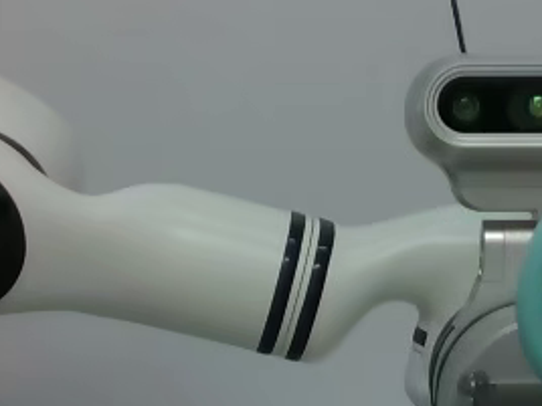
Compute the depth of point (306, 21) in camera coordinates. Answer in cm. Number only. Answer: 83
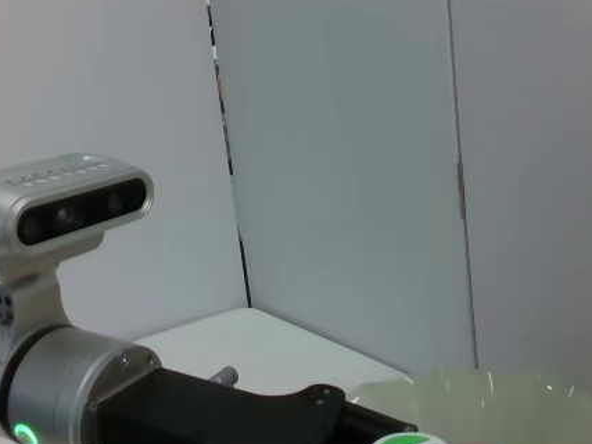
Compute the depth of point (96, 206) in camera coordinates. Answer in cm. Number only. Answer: 39
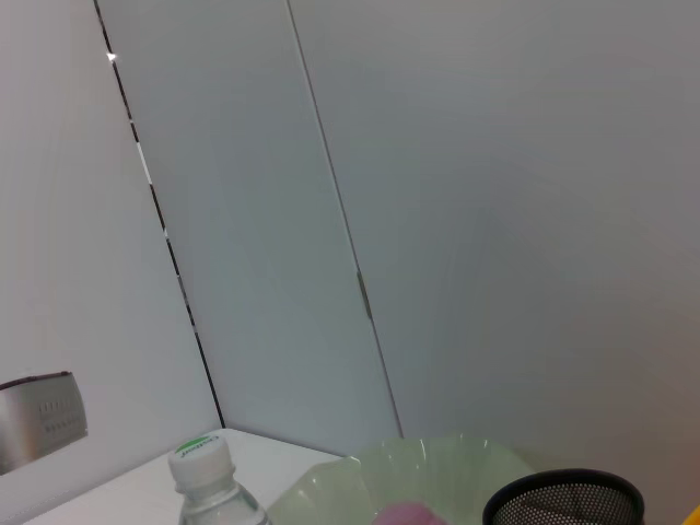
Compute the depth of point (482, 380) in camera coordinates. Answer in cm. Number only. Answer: 55
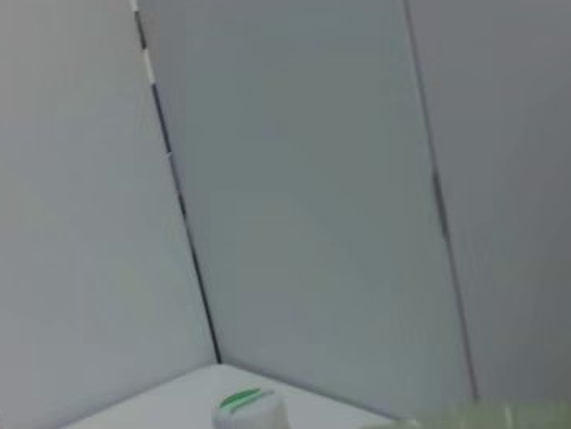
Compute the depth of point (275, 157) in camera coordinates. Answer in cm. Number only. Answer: 83
